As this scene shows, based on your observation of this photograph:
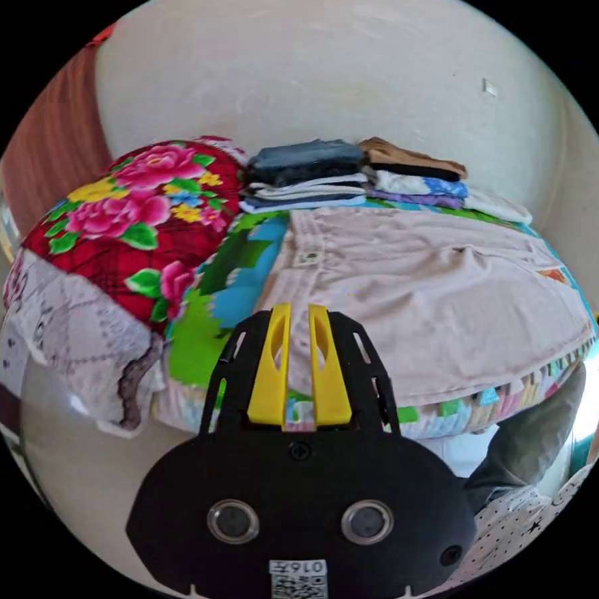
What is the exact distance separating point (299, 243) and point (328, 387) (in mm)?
377

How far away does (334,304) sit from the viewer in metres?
0.305

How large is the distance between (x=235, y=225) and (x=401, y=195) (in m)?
0.596

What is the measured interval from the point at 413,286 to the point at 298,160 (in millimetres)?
496

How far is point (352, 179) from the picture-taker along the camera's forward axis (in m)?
0.521

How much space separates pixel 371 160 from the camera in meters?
0.530

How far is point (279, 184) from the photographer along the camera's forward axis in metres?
0.510

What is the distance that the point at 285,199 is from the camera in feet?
1.876

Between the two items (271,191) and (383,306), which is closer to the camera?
(383,306)

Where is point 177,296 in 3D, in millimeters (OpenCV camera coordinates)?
(-223, -7, 305)

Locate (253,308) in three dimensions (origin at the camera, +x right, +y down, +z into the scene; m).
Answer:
(-0.080, 0.015, 0.325)

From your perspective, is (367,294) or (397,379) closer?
(397,379)

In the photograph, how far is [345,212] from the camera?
51.7cm

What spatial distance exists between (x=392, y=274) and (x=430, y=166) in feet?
1.837

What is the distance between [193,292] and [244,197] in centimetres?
38.9

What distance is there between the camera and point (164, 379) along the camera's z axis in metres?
0.266

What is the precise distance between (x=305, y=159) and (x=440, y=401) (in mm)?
680

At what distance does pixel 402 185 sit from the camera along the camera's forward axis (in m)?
0.538

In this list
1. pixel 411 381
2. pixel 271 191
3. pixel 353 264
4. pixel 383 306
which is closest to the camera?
pixel 411 381

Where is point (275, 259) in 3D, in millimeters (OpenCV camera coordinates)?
(-54, -90, 415)

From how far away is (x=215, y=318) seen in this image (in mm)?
319

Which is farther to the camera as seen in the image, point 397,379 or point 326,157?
point 326,157

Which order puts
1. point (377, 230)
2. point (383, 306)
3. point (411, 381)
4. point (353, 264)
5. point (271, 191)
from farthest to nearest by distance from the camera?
point (271, 191) > point (377, 230) > point (353, 264) > point (383, 306) > point (411, 381)
